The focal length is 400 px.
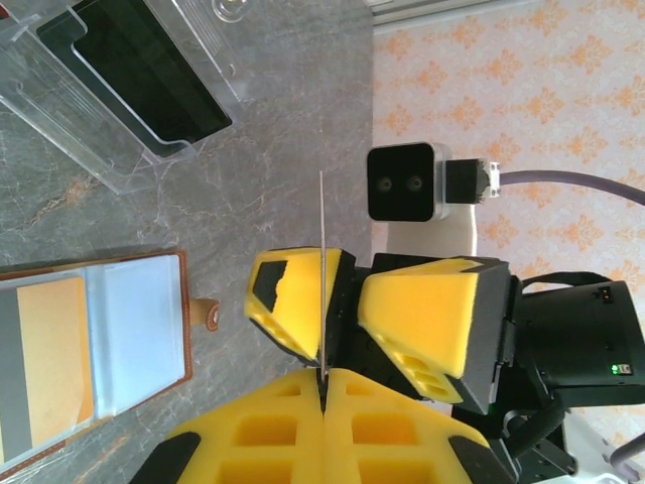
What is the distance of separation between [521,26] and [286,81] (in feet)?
1.546

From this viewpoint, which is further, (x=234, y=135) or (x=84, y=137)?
(x=234, y=135)

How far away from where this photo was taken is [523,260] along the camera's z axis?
673 millimetres

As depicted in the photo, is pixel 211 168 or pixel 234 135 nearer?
pixel 211 168

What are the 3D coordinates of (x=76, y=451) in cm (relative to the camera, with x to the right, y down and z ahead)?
(-14.7, 12.7, 23.9)

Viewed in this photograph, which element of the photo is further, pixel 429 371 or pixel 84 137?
pixel 84 137

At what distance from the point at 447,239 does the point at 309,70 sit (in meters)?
0.367

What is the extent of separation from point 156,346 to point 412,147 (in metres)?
0.217

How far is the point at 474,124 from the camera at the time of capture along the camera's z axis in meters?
0.700

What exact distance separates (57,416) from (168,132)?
0.173 meters

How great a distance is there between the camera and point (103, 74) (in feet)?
0.677

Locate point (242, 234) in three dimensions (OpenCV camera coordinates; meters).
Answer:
(-0.073, -0.008, 0.382)

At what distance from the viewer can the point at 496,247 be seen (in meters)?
0.690

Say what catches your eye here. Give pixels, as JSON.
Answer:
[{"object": "clear plastic tray", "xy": [112, 91]}]

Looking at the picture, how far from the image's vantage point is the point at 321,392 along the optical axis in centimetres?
7.7

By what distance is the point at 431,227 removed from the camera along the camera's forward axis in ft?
0.700

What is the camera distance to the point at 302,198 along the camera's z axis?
0.490 m

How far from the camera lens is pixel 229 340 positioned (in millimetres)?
368
